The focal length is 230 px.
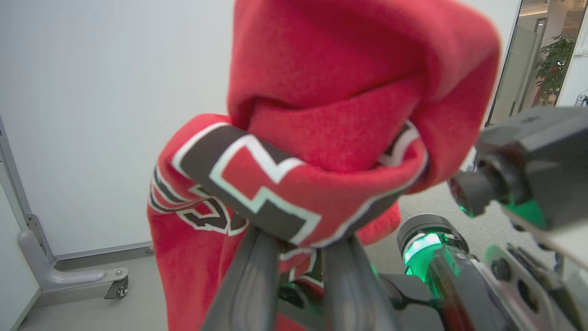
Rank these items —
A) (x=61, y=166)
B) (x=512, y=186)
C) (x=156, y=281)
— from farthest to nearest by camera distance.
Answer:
1. (x=156, y=281)
2. (x=61, y=166)
3. (x=512, y=186)

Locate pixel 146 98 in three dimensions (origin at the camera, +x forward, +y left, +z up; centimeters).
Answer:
(62.4, 42.0, 16.8)

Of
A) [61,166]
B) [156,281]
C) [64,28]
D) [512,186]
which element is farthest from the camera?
[156,281]

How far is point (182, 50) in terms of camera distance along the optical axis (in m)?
0.620

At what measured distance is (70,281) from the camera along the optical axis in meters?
0.572

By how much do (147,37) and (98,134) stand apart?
29.9 centimetres

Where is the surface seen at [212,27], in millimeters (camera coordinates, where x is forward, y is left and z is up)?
(630, 236, 371)

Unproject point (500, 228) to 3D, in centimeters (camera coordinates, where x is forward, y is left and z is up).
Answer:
(47.6, -45.1, -15.4)

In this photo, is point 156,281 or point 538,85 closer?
point 156,281

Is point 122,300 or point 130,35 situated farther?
point 122,300

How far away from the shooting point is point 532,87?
3.979 meters

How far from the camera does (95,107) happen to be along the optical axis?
58.3 cm

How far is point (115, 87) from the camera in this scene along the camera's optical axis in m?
0.587

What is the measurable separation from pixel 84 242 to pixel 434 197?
1.063 meters

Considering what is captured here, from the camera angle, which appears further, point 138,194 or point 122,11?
point 138,194

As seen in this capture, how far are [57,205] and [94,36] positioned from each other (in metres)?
0.489

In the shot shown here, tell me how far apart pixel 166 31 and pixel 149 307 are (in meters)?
0.773

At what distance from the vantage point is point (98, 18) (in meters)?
0.523

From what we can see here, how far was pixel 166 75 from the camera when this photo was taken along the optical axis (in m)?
0.626

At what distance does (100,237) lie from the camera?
691 millimetres

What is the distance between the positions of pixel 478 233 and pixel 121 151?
936 mm

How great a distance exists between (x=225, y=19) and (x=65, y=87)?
1.487ft

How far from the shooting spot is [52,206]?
0.611m
